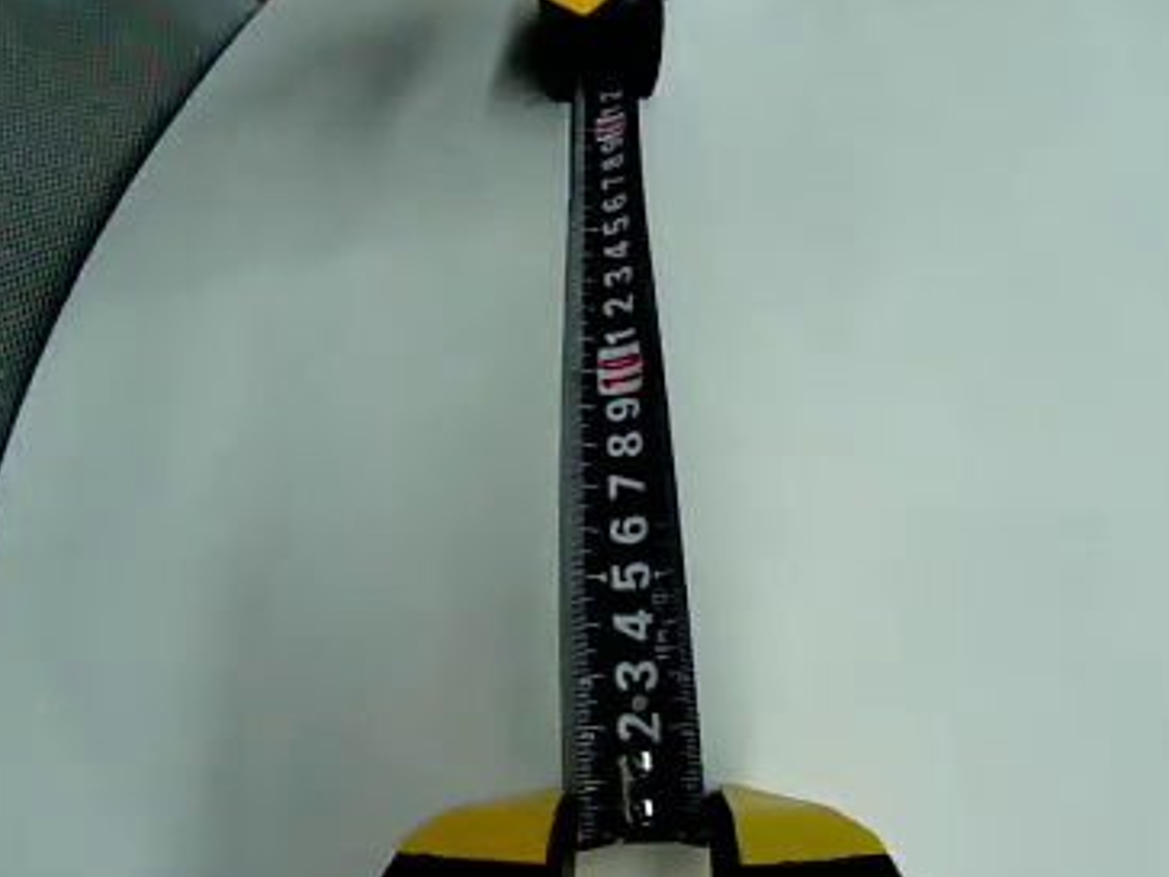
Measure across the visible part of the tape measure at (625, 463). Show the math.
Actual size ~ 2.3 cm
Edges: (565, 464), (671, 463)
Size in pixels = sqrt((671 - 565)**2 + (464 - 463)**2) = 106 px
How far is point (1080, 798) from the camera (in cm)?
12.0
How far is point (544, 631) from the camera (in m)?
0.146
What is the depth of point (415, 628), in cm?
14.7
